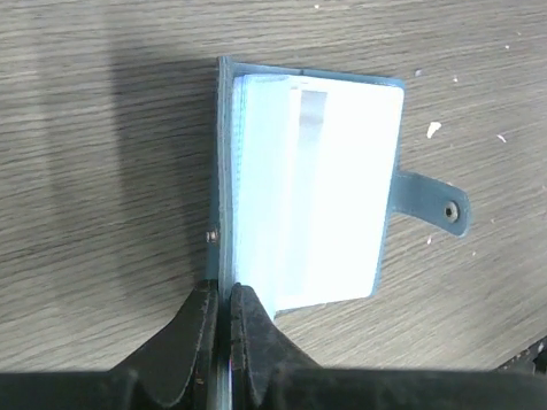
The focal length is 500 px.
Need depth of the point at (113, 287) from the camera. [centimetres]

Around 18 centimetres.

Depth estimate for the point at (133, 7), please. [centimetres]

16 centimetres or so.

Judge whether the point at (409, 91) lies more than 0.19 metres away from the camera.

Yes.

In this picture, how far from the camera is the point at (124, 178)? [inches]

Maybe 7 inches.

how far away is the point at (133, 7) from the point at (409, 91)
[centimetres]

Straight line: 14 centimetres.

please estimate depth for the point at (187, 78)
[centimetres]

Around 18 centimetres.

